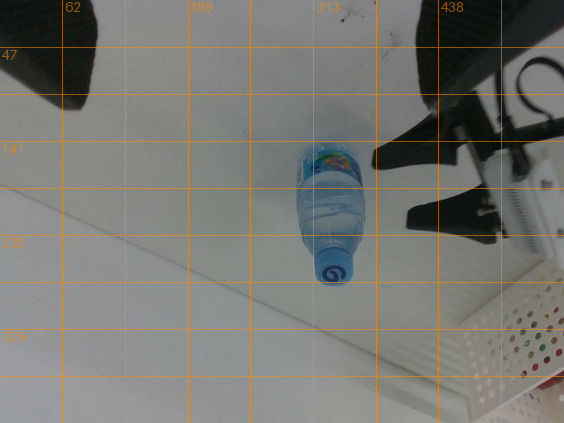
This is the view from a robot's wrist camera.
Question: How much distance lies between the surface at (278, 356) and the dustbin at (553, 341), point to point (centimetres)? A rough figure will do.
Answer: 31

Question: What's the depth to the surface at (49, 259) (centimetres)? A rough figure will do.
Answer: 57

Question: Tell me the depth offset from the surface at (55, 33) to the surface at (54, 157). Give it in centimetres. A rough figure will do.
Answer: 48

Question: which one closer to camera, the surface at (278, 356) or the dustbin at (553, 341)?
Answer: dustbin at (553, 341)

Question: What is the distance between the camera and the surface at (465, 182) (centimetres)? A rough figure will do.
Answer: 58

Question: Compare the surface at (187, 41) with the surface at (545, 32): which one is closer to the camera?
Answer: surface at (545, 32)

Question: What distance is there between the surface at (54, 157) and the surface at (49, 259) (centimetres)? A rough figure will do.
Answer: 11

